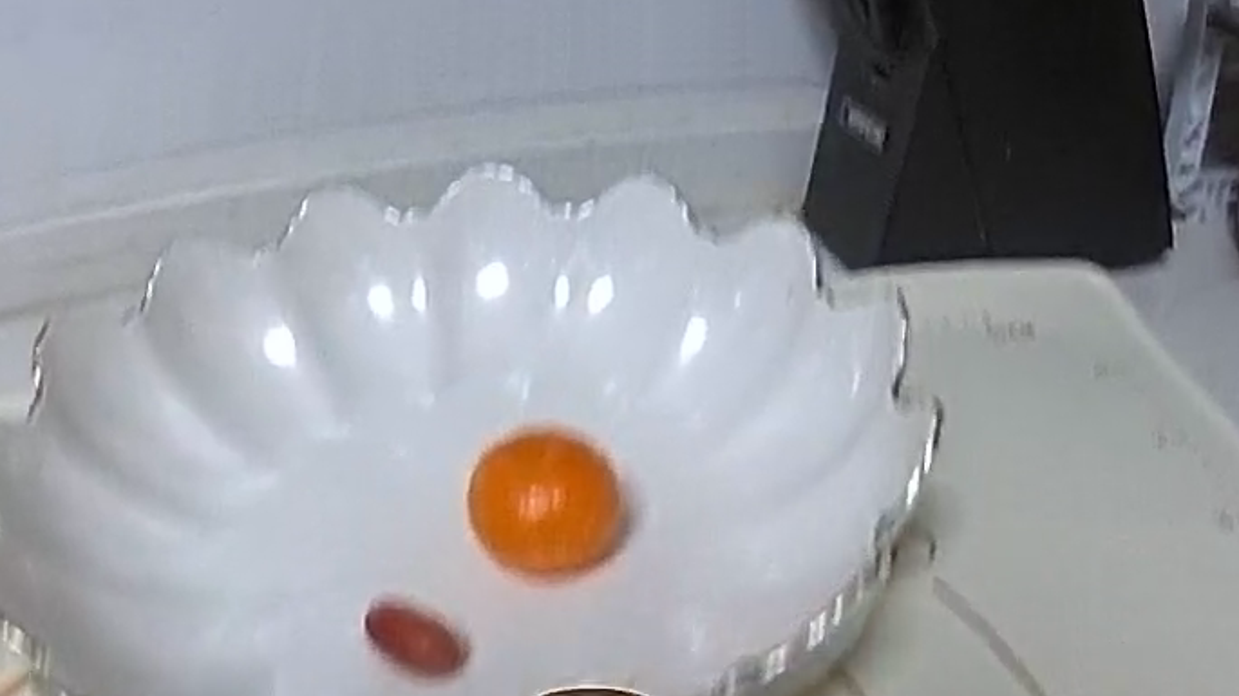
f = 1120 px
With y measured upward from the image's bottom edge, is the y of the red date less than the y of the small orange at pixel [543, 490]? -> Yes
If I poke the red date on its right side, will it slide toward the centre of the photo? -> No
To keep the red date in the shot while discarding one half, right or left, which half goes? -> Right
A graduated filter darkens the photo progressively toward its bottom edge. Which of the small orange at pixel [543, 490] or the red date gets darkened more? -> The red date
